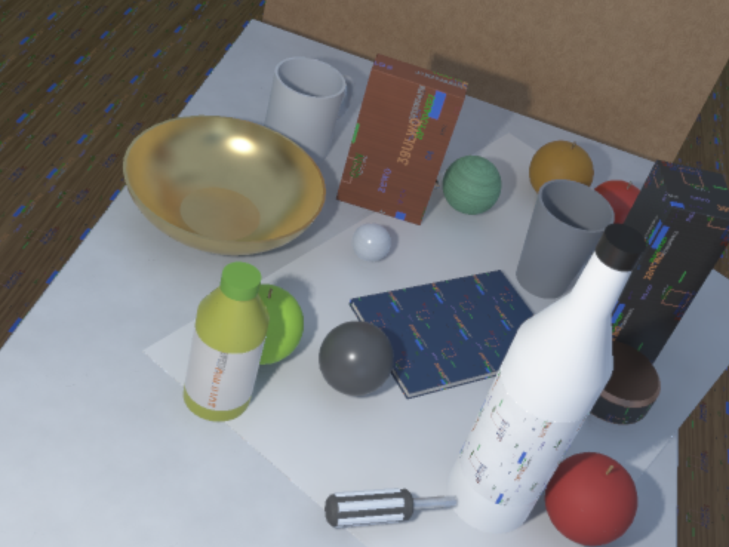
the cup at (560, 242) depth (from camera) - 1.008 meters
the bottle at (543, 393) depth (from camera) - 0.724 meters
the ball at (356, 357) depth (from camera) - 0.869 meters
